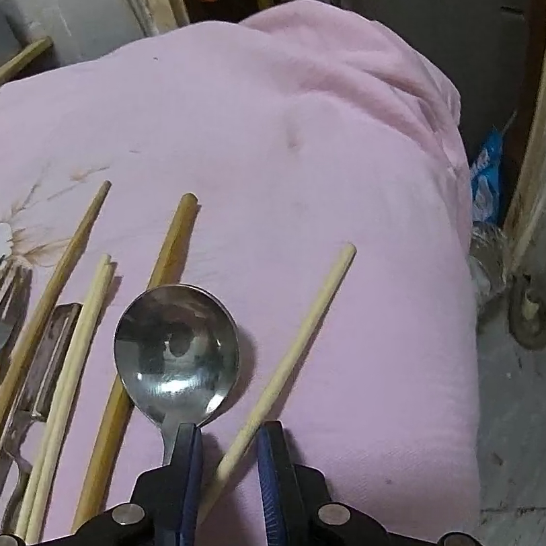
[INFO] the large spoon at (x=177, y=339) width (real): 0.041 m
[INFO] the large spoon at (x=177, y=339) or the pale wooden chopstick at (x=35, y=327) farther away: the pale wooden chopstick
[INFO] estimated 3D distance, the pale wooden chopstick at (x=35, y=327) to the large spoon at (x=177, y=339): 0.087 m
